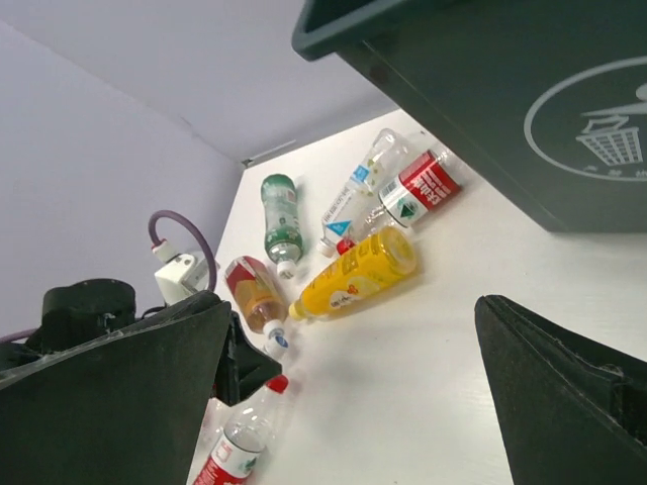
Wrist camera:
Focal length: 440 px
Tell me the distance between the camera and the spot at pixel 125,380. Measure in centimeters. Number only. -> 8.7
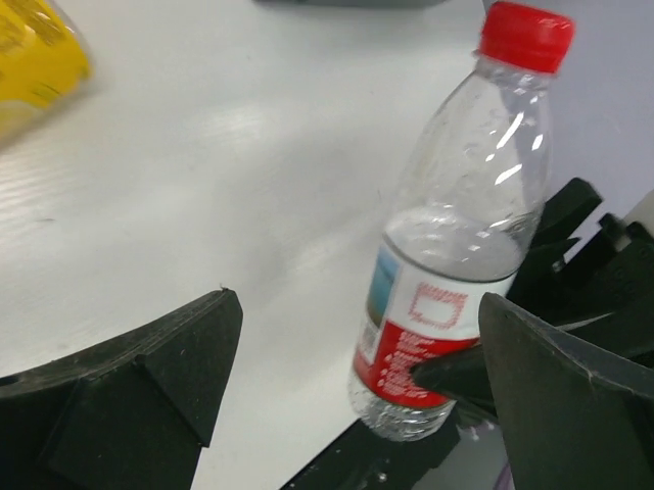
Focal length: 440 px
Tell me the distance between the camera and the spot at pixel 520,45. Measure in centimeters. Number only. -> 16.1
